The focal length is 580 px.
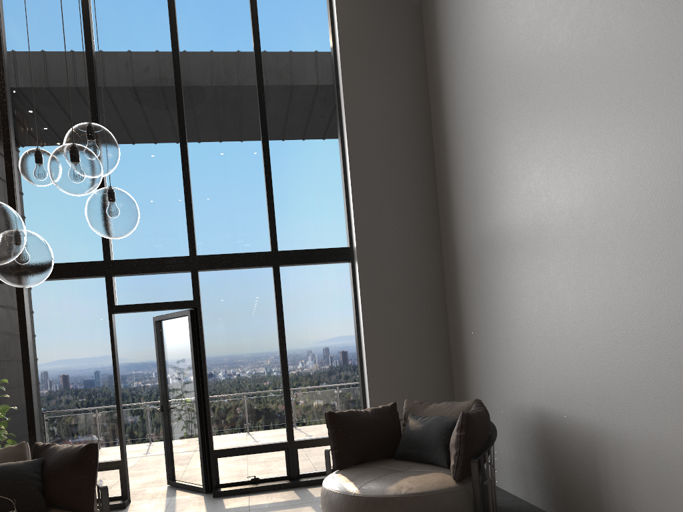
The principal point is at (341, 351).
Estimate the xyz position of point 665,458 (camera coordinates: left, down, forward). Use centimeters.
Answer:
(-179, 59, 322)

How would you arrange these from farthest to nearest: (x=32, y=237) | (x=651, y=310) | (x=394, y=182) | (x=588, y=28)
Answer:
(x=394, y=182) > (x=588, y=28) > (x=651, y=310) > (x=32, y=237)

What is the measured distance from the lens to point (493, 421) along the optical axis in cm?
544

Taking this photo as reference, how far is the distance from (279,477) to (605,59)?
4.75m

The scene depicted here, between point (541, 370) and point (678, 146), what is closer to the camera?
point (678, 146)

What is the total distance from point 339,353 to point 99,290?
8.58 ft

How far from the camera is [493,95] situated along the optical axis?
16.0 ft

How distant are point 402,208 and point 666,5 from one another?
3.53 metres

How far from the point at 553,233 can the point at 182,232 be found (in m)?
3.82

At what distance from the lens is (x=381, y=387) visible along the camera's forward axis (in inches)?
247

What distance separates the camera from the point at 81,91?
19.8ft

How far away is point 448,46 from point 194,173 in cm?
289

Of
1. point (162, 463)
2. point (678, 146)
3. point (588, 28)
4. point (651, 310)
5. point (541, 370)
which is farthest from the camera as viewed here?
point (162, 463)

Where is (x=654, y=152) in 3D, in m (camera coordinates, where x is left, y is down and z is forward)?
(-1.67, -1.06, 3.11)

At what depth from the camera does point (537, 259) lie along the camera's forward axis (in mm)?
4407

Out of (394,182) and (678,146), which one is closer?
(678,146)

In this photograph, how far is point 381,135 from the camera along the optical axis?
630cm

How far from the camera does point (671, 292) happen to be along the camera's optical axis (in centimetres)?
307

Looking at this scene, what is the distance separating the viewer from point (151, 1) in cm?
617

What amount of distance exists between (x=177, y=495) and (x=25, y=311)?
243 cm

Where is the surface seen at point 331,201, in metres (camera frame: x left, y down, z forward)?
(0.11, -1.66, 6.47)

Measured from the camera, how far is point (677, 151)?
2951 mm

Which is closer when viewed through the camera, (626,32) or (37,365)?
(626,32)
